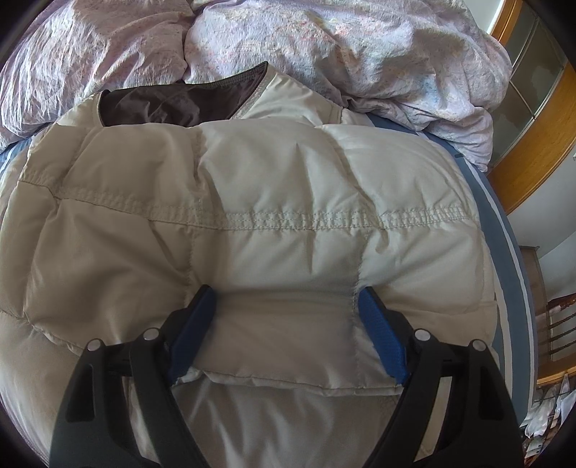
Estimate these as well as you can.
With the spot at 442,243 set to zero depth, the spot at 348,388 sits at -2.3 centimeters.
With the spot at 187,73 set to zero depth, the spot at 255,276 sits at -9.2 centimeters.
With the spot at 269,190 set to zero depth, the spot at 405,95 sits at 13.9 centimeters.
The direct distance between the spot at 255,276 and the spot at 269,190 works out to 4.3 centimeters.
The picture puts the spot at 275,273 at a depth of 10.3 centimeters.
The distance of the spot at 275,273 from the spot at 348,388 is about 6.9 centimeters.
